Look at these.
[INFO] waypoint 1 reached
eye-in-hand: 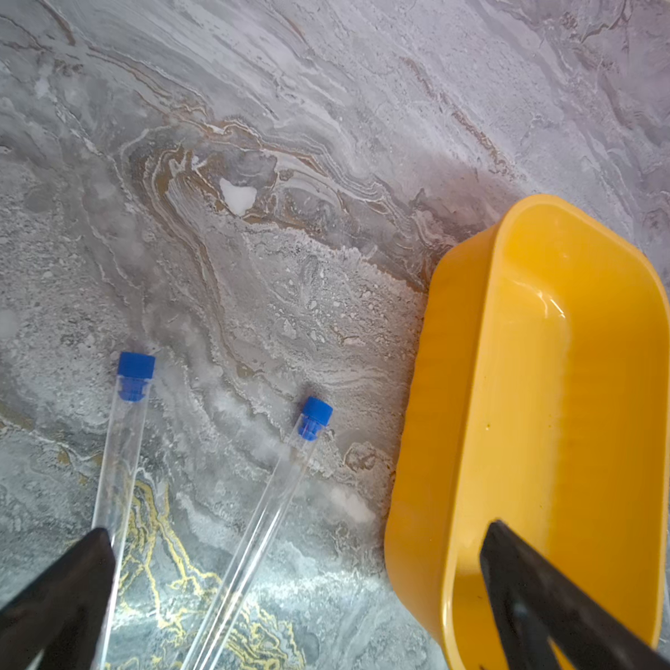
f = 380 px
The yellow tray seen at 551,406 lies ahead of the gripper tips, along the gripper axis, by 6.6 inches.
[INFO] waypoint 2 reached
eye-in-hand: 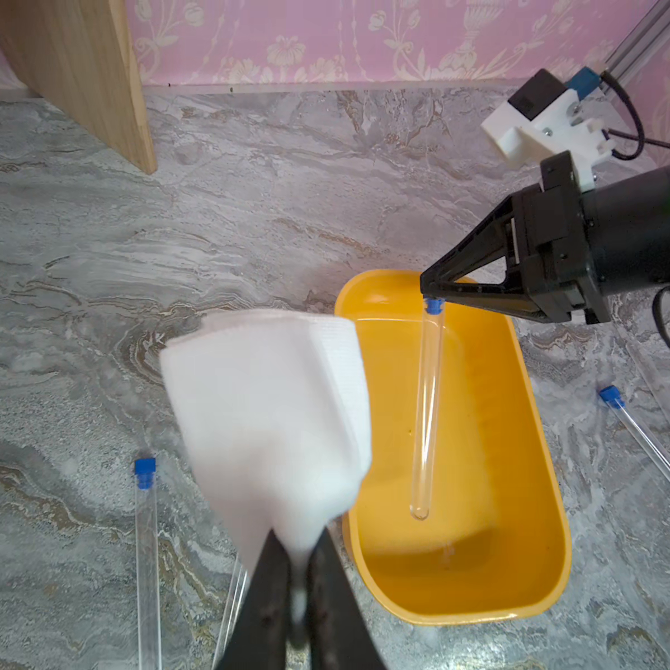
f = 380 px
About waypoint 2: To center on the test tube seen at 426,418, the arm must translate right.
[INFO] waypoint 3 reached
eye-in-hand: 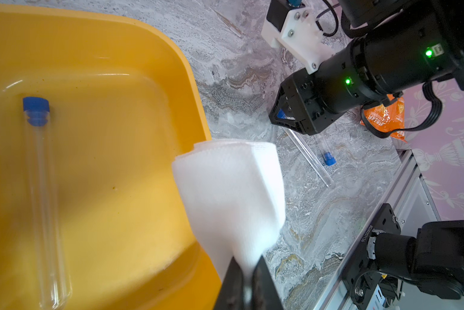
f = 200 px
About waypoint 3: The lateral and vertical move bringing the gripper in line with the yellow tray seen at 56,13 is 5.3 inches to the left and 4.1 inches up.
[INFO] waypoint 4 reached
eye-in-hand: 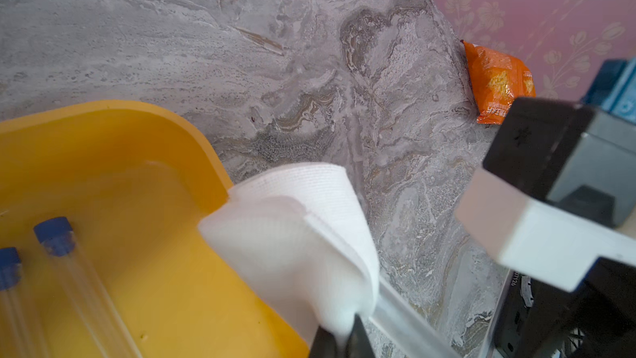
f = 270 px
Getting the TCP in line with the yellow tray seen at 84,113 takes 5.5 inches to the left and 2.0 inches up.
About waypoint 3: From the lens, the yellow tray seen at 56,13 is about 5.6 inches away.
